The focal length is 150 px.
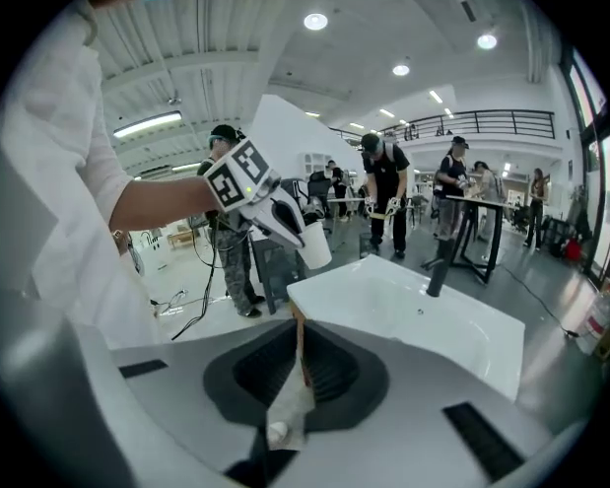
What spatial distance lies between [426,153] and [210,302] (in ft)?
24.12

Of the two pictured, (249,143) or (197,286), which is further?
(197,286)

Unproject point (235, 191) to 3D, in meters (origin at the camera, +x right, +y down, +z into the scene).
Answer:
(-0.090, -0.068, 0.176)

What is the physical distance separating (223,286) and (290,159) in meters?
3.15

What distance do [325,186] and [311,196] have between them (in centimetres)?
30.2

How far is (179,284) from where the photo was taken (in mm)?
1775

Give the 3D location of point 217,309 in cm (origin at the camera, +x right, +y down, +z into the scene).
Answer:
(-94.0, 70.1, 138.5)

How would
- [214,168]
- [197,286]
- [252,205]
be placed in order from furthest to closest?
1. [197,286]
2. [252,205]
3. [214,168]

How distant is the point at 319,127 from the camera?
368.6cm

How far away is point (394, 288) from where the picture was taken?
1.402 ft

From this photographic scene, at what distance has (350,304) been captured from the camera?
0.40 metres

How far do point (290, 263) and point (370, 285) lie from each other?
1.02 meters

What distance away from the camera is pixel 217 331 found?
3.692ft

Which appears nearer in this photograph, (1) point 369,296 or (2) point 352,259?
(1) point 369,296

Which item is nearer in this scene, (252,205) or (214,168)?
(214,168)

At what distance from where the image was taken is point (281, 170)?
3.25 metres

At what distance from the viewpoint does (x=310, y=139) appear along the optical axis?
3585 mm

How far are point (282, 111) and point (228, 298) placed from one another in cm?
411.2

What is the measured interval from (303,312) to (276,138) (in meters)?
3.77

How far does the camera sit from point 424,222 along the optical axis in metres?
3.10

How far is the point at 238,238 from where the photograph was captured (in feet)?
3.63

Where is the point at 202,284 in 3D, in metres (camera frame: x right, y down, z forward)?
(-1.425, 0.564, 1.789)

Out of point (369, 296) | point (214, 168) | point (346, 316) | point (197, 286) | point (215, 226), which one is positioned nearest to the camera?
point (214, 168)
